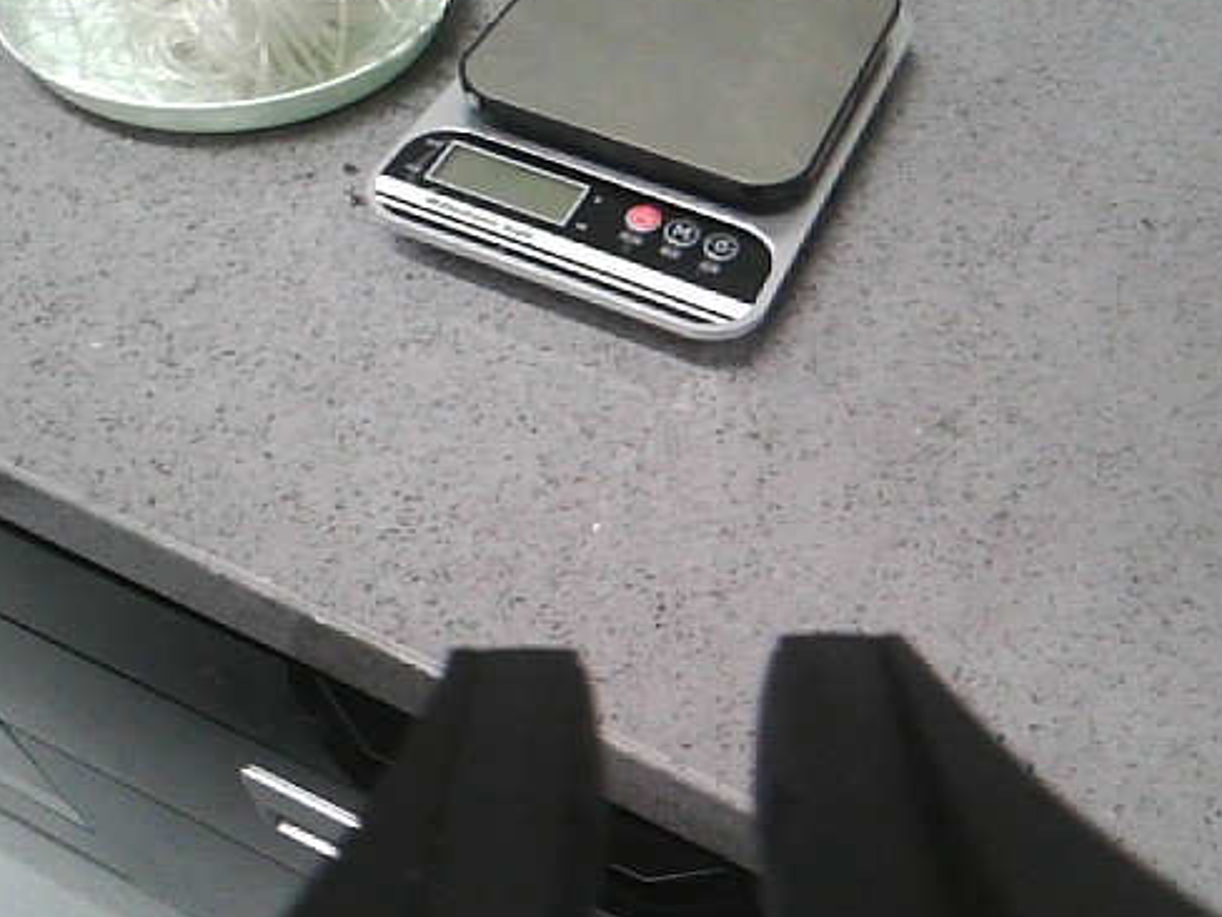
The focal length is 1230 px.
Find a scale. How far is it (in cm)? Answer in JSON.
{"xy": [637, 146], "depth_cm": 42.6}
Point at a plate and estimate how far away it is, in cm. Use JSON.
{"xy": [46, 48], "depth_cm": 47.1}
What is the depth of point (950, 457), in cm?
39.3
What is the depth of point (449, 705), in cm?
11.7
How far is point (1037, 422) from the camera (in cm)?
40.3
